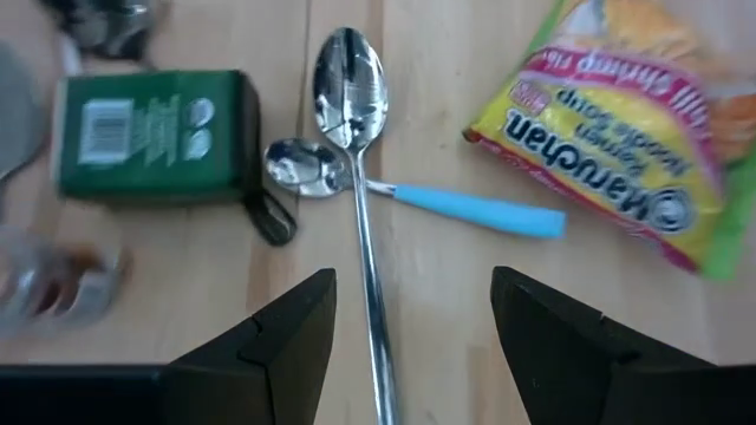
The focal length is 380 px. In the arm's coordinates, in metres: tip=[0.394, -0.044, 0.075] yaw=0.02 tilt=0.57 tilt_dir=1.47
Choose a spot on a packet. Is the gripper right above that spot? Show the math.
Packet: pixel (620, 113)
Spot straight below the gripper: (388, 291)
Error right in the picture ~ 0.105 m
Error up in the picture ~ 0.081 m
Picture right, in the arm's axes = (cos(yaw), sin(yaw)) = (cos(0.02), sin(0.02)) = (1.000, 0.020)
Picture up, in the arm's axes = (-sin(yaw), cos(yaw)) = (-0.020, 1.000)
Move = error right * picture right + error up * picture up = 0.105 * (1.000, 0.020) + 0.081 * (-0.020, 1.000) = (0.103, 0.083) m
Goal = tip + move = (0.394, -0.044) + (0.103, 0.083) = (0.497, 0.039) m
Distance to move = sqrt(0.103**2 + 0.083**2) = 0.132 m
Lined up (within 0.02 m)? 0.132 >= 0.02, so no
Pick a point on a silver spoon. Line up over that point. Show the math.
Silver spoon: pixel (305, 167)
Spot straight below the gripper: (388, 291)
Error right in the picture ~ -0.044 m
Error up in the picture ~ 0.062 m
Picture right, in the arm's axes = (cos(yaw), sin(yaw)) = (cos(0.02), sin(0.02)) = (1.000, 0.020)
Picture up, in the arm's axes = (-sin(yaw), cos(yaw)) = (-0.020, 1.000)
Move = error right * picture right + error up * picture up = -0.044 * (1.000, 0.020) + 0.062 * (-0.020, 1.000) = (-0.045, 0.061) m
Goal = tip + move = (0.394, -0.044) + (-0.045, 0.061) = (0.349, 0.017) m
Distance to move = sqrt((-0.045)**2 + 0.061**2) = 0.076 m
Lined up to begin with (within 0.02 m)? 0.076 >= 0.02, so no
